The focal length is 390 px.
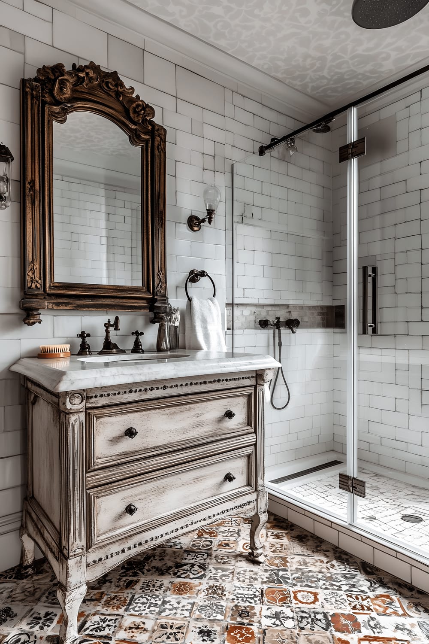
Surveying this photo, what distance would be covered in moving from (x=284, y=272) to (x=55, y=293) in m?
1.24

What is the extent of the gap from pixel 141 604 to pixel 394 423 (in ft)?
4.15

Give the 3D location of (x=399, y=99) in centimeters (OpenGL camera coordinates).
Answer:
(81, 97, -173)

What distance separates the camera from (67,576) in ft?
4.00

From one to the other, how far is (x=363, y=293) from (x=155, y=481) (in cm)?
125

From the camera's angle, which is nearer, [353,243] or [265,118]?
[353,243]

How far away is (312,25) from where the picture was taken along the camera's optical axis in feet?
6.96

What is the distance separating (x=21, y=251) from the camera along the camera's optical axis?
1709mm

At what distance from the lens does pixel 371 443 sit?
1.85 m

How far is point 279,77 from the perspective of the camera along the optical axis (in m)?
2.57

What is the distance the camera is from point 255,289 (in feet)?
7.89

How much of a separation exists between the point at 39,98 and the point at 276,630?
2.27m

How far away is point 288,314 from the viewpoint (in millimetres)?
2254

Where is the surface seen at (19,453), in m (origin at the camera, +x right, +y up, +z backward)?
(-0.85, -0.57, -1.73)

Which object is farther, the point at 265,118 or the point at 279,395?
the point at 265,118

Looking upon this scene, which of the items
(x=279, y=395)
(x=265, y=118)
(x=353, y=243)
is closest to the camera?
(x=353, y=243)

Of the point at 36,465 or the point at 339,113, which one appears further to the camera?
the point at 339,113

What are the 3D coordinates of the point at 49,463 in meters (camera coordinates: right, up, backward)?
(-0.58, -0.50, -1.38)

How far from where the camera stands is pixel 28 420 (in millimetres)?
1688

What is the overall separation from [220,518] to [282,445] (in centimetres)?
79

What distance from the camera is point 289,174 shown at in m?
2.29

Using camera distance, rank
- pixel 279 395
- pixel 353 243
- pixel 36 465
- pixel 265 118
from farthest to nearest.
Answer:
pixel 265 118
pixel 279 395
pixel 353 243
pixel 36 465

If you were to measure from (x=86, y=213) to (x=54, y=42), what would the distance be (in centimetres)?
78
